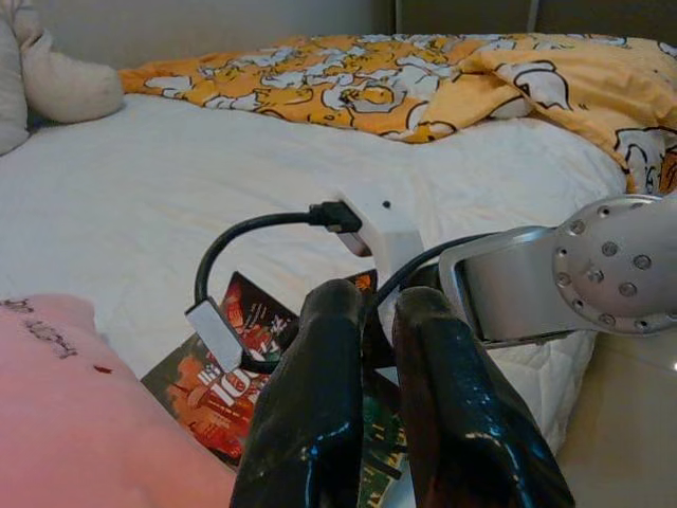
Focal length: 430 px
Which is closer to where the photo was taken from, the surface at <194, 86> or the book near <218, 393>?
book near <218, 393>
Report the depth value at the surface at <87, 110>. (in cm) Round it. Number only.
99
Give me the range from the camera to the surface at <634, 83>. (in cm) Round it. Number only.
80
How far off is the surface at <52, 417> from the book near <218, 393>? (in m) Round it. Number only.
0.13
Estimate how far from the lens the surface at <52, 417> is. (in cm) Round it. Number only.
20
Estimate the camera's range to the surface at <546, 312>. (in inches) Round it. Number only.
8
